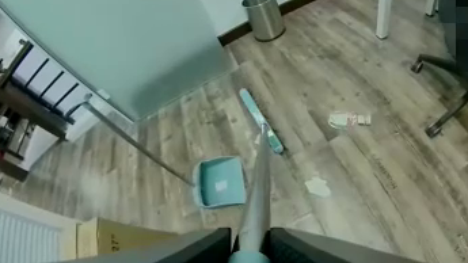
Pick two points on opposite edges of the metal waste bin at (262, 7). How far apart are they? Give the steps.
True span ≈ 22.5 cm
Edges: (248, 22), (279, 10)
Span in the image = √((279 − 248)² + (22 − 10)²) = 33 px
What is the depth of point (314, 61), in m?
1.18
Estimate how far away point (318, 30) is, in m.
1.31
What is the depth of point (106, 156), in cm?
143.5
